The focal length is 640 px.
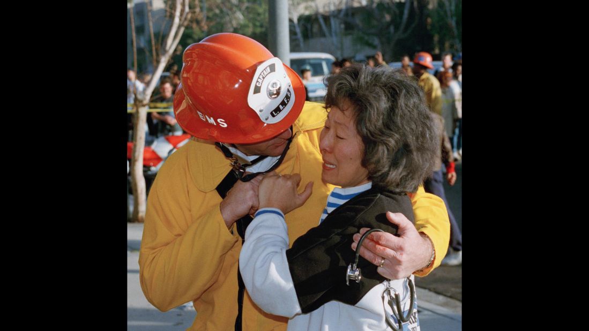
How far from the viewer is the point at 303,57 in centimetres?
2141

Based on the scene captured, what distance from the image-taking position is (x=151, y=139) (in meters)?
10.4

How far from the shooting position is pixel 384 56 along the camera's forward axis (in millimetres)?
37406

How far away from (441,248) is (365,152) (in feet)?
1.30

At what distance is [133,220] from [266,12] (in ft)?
112

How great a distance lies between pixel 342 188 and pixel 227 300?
54 cm

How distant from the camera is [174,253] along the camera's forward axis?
1.89 metres

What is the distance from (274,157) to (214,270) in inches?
19.0

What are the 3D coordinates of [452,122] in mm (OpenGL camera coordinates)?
(2835, 764, -11555)

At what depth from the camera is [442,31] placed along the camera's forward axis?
37000 millimetres

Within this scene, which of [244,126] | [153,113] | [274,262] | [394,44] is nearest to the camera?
[274,262]

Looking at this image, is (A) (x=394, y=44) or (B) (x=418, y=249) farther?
(A) (x=394, y=44)

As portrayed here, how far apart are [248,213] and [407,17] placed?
3900 cm

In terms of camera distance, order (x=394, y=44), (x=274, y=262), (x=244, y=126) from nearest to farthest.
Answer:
(x=274, y=262) < (x=244, y=126) < (x=394, y=44)

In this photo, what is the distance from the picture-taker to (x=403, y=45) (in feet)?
130

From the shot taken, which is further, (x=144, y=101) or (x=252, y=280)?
(x=144, y=101)

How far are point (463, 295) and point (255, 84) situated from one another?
207 cm

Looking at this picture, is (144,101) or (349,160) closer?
(349,160)

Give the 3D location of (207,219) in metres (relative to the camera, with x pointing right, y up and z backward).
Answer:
(-0.25, -0.16, -1.87)

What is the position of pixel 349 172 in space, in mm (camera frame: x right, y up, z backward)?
(162, -20, -1886)

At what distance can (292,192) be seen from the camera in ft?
6.22

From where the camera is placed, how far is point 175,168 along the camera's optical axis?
6.85 feet

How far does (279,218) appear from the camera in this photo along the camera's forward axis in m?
1.81
